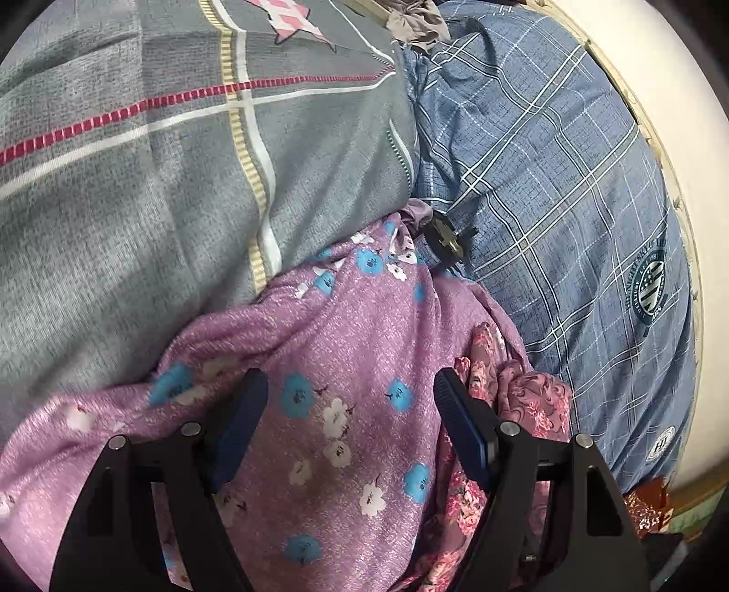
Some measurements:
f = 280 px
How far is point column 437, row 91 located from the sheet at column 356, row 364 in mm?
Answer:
about 335 millimetres
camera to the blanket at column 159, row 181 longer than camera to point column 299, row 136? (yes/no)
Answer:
no
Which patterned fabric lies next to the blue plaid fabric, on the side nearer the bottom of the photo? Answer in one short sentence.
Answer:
The purple fabric with blue and white flowers lies next to the blue plaid fabric.
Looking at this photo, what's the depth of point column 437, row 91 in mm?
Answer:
about 271 millimetres
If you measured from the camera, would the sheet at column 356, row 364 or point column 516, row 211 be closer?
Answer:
the sheet at column 356, row 364
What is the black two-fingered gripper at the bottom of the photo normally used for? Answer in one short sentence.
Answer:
It is used for grasping and holding objects.
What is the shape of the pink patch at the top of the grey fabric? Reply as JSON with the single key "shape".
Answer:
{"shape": "star"}
